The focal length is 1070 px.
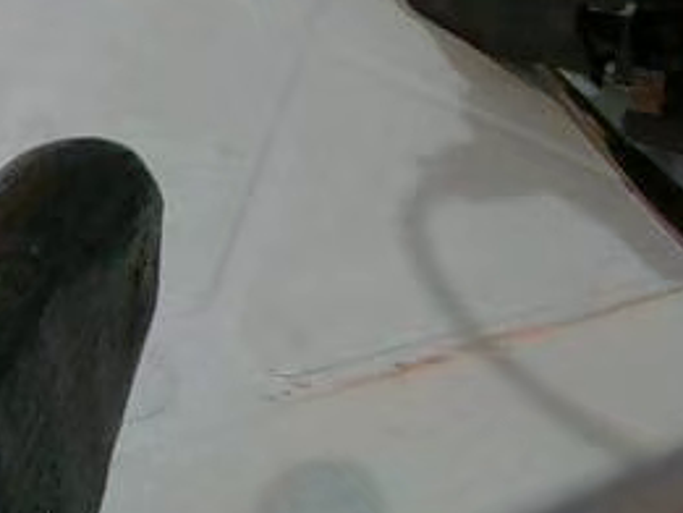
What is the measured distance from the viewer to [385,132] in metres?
0.24

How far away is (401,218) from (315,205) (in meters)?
0.02

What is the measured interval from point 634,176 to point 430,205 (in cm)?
6.2

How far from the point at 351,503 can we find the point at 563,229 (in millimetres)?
95

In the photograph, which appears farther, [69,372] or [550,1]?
[550,1]

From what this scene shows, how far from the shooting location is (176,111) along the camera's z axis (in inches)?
8.89

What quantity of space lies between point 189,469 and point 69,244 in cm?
8.7

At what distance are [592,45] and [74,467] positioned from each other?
20.6 centimetres

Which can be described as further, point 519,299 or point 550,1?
point 550,1

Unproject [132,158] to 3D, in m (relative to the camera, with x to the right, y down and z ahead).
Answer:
(-0.019, -0.009, 0.099)

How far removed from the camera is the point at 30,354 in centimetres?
7.2

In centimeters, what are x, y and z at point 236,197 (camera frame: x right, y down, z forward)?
(-2.0, -1.2, 21.1)

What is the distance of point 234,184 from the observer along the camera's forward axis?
0.703ft

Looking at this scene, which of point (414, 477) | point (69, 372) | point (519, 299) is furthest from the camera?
point (519, 299)

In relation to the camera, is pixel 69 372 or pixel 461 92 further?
pixel 461 92

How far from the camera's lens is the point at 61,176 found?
9.1cm

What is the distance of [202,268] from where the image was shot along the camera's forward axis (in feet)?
0.64

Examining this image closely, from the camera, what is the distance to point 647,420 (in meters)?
0.20

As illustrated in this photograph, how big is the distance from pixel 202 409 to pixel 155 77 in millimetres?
89

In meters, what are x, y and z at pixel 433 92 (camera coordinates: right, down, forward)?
(0.023, -0.041, 0.263)

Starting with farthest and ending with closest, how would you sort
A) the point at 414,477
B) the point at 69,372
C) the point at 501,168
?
the point at 501,168
the point at 414,477
the point at 69,372

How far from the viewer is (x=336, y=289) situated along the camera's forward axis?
20.1 cm

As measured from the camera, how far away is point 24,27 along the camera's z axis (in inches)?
9.10
